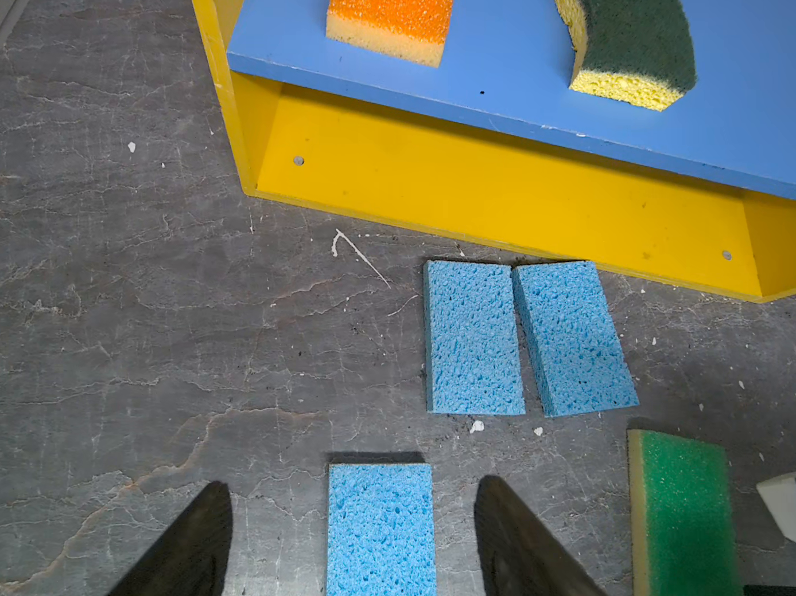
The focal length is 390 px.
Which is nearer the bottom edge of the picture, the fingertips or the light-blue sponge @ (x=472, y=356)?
The fingertips.
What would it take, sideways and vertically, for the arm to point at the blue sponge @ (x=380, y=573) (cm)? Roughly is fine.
2 cm right and 19 cm down.
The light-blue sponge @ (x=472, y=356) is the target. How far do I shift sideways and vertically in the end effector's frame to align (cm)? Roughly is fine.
10 cm right and 10 cm down.
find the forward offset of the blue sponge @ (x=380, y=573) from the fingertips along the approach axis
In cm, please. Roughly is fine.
Approx. 9 cm.
